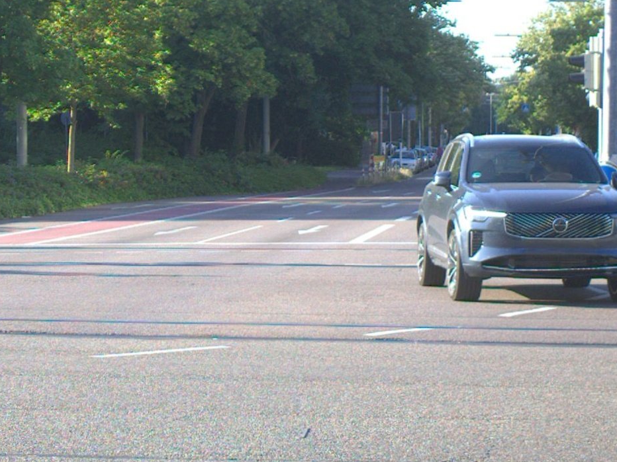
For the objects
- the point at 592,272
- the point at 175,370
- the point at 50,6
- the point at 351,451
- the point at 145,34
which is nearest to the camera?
the point at 351,451

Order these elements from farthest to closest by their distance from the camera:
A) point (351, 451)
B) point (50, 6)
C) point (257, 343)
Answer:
point (50, 6), point (257, 343), point (351, 451)

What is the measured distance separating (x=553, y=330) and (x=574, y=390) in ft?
18.4

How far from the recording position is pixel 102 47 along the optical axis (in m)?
73.6

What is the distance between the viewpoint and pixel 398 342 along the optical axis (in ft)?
60.7

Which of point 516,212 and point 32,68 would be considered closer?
point 516,212

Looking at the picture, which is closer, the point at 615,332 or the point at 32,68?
the point at 615,332

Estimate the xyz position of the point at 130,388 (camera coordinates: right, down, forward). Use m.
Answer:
(-1.09, 0.96, 13.91)

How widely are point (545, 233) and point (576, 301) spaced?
909mm

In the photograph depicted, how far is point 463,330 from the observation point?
1988cm

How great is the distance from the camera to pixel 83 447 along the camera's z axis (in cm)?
1091

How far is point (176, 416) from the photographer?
1261cm

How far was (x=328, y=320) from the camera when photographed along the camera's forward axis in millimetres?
20617

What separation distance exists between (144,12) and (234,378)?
58977 millimetres

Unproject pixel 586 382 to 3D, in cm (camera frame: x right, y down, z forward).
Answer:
(180, 97, 1488)

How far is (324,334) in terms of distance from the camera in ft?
62.5

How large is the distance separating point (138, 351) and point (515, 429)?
210 inches

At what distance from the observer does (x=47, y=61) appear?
64.3 m

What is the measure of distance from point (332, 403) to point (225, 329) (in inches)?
244

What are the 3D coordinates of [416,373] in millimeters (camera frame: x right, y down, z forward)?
(727, 953, 15341)

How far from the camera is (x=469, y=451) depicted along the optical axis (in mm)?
11039

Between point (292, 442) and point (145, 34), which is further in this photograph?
point (145, 34)

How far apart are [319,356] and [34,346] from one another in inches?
89.3
